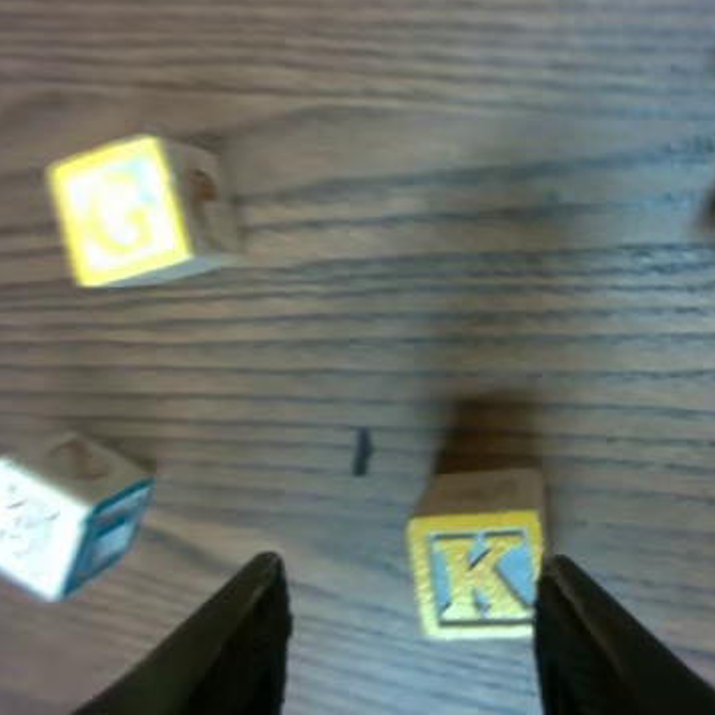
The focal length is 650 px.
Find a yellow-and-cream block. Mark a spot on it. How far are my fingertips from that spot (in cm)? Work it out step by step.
Where the fingertips would meet: pixel (406, 590), depth ≈ 9.5 cm
Yellow-and-cream block: pixel (133, 209), depth ≈ 15.0 cm
Forward = object depth - fingertip depth = 15.0 - 9.5 = 5.5 cm
Right of the fingertips ≈ -6.3 cm
Down from the fingertips ≈ -6.7 cm
Total distance = √(forward² + right² + down²) = √(5.5² + (-6.3)² + (-6.7)²) = 10.7 cm
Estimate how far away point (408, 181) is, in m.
0.168
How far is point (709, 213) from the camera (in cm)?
15.5
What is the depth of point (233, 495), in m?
0.189
